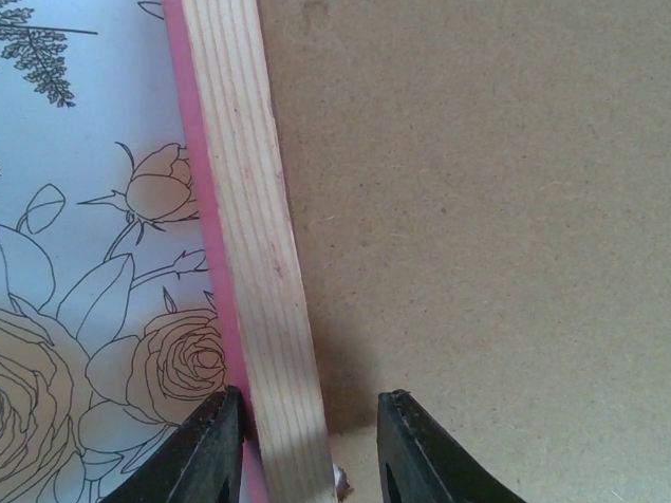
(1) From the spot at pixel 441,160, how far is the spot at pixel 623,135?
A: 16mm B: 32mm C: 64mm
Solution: C
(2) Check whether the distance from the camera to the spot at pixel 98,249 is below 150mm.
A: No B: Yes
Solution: B
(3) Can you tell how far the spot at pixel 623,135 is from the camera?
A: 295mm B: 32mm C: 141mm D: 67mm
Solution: C
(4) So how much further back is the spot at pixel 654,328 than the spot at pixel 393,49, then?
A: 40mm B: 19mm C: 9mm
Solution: A
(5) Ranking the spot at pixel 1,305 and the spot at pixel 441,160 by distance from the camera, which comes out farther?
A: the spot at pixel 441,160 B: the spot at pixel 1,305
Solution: A
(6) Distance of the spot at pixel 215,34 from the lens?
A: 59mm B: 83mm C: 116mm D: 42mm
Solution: B
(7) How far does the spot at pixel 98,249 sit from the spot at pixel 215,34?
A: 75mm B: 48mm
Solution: B
